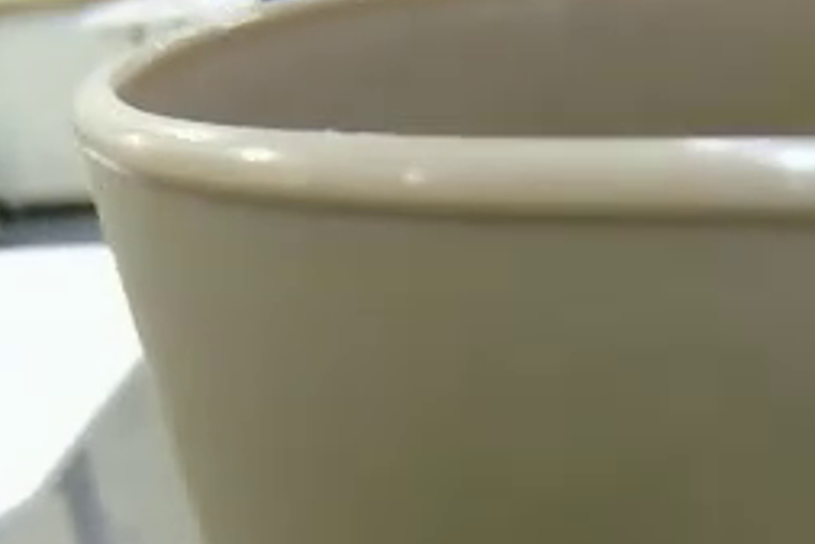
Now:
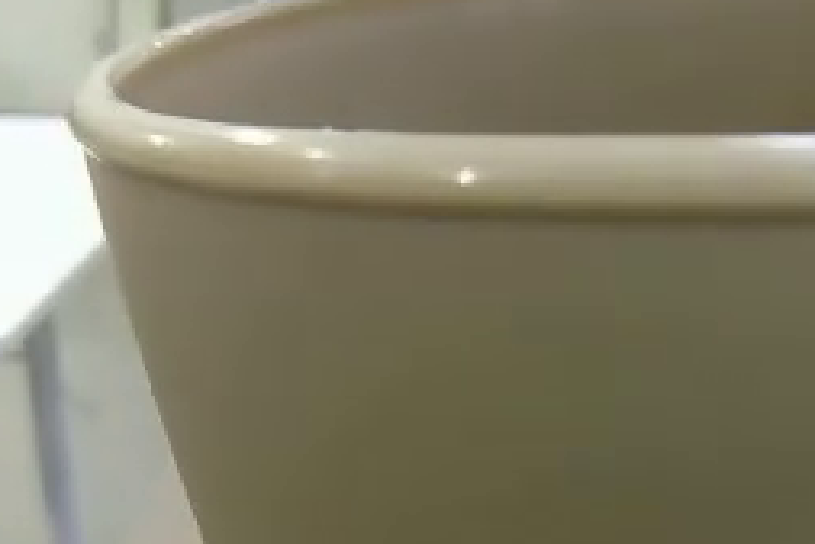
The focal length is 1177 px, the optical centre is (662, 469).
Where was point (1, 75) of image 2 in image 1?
[42, 164]
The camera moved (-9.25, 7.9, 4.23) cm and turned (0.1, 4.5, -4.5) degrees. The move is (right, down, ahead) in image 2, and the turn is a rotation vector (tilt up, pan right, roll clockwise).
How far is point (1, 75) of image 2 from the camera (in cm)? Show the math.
Match in image 1: (42, 164)
Lens distortion: too large to triangulate
Estimated depth ~ 334.2 cm
